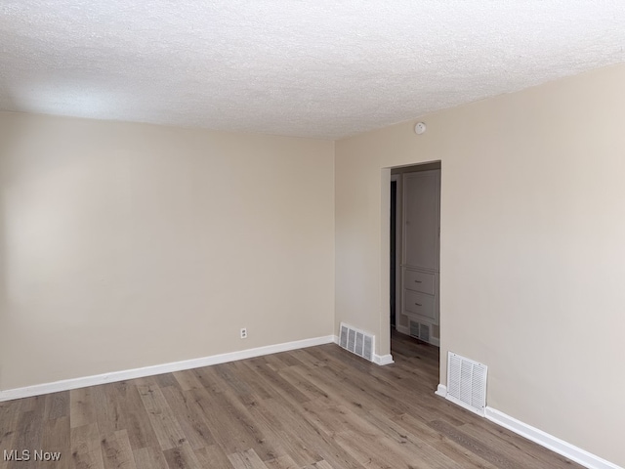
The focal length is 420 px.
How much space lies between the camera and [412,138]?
3932 mm

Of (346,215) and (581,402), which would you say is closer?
(581,402)

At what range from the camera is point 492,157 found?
3.20 meters

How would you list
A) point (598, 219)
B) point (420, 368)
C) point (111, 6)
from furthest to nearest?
point (420, 368)
point (598, 219)
point (111, 6)

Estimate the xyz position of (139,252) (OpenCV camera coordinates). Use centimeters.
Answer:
(-167, 17, 408)

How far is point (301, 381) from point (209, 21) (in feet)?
10.5

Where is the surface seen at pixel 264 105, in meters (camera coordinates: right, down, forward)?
(-0.38, -1.03, 3.38)

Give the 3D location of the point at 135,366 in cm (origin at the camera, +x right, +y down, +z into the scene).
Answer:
(-171, 128, 411)

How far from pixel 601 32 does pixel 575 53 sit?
0.88ft

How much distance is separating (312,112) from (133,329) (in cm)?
265

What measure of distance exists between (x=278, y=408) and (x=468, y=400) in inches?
60.4

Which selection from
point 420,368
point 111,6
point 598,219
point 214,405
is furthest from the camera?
point 420,368

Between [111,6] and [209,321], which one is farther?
[209,321]

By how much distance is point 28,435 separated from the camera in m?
3.05

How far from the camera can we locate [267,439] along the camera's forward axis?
119 inches

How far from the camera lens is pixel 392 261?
5.84m

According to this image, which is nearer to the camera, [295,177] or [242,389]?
[242,389]

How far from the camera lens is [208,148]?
171 inches

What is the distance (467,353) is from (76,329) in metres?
3.43

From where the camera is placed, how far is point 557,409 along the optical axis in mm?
2828

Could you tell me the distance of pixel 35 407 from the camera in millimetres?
3473

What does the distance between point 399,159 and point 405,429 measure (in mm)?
2369

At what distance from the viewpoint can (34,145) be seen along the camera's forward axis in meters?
3.63
